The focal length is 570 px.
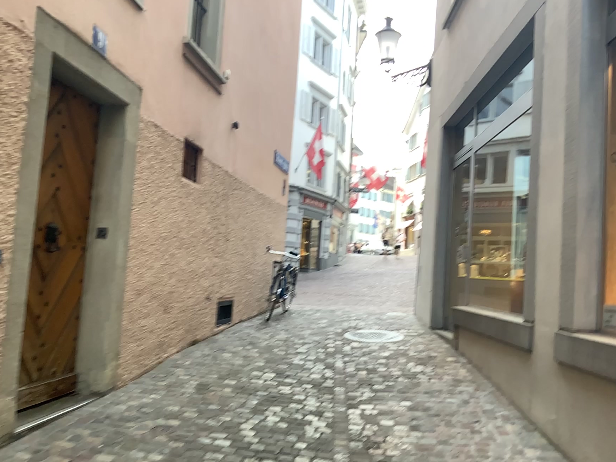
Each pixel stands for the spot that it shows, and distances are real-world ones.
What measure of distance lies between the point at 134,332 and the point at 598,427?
3269 mm

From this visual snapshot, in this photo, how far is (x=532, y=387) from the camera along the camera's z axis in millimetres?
3763

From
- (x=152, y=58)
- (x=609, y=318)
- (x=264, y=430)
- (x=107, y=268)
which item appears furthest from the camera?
(x=152, y=58)

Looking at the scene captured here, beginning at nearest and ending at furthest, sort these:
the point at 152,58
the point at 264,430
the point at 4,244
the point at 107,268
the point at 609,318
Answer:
1. the point at 4,244
2. the point at 609,318
3. the point at 264,430
4. the point at 107,268
5. the point at 152,58

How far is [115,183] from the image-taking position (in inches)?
166

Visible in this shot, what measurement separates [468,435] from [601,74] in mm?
2366

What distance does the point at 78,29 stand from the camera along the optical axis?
11.5 feet

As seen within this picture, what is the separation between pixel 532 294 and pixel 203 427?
7.78 feet

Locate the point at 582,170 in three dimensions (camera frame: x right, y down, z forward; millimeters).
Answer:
(1632, -360, 3397)

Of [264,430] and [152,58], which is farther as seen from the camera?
[152,58]

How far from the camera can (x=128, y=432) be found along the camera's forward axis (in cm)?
333

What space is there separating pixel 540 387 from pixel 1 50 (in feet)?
12.0

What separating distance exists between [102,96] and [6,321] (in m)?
1.88

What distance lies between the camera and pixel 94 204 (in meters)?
4.09

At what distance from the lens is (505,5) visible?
4.73 m

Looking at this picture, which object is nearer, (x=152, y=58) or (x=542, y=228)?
(x=542, y=228)

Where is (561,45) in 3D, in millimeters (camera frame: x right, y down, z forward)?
(1600, -1171, 3612)

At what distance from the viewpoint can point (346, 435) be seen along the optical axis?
11.7 ft

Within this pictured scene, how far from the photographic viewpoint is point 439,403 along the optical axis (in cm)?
423

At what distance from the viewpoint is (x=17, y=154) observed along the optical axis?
116 inches

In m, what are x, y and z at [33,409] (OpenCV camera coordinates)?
(-1.74, 1.13, 3.56)

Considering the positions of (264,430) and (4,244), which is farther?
(264,430)

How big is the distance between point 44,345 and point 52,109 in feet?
5.01
